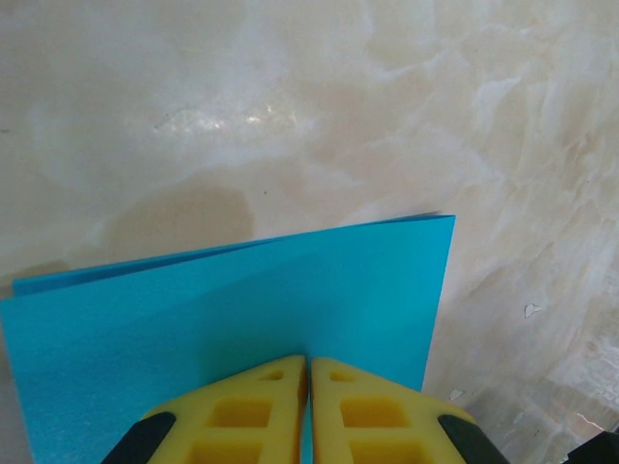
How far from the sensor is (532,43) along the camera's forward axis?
0.11m

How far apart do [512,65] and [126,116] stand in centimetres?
10.3

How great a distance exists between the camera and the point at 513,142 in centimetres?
11.9

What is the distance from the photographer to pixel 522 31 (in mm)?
106

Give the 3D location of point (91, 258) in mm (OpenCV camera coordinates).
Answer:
(-34, 4, 58)

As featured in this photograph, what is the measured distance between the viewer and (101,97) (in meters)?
0.05

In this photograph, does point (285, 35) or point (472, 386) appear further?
point (472, 386)

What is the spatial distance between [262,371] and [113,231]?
42mm

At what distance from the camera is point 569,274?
0.600 feet

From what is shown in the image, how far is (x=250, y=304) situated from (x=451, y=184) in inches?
2.58

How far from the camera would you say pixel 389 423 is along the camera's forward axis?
7.2cm

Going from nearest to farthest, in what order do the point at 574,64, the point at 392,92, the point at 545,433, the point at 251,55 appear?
the point at 251,55 < the point at 392,92 < the point at 574,64 < the point at 545,433

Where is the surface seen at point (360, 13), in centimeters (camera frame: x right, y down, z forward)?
(1.0, -4.2, 7.4)

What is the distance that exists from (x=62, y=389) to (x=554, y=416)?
27.9 cm

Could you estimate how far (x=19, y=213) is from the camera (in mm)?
51

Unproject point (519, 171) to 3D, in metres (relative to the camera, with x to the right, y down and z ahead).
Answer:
(0.069, -0.020, 0.126)

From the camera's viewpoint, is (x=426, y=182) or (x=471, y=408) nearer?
(x=426, y=182)

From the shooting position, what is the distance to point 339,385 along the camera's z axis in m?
0.07

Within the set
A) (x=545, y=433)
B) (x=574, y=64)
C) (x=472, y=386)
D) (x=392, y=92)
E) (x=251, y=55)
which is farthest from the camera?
(x=545, y=433)

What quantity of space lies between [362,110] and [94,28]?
1.98 inches

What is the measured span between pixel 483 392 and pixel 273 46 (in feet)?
0.53

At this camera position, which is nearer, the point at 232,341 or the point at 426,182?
the point at 232,341

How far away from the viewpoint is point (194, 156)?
0.06 metres
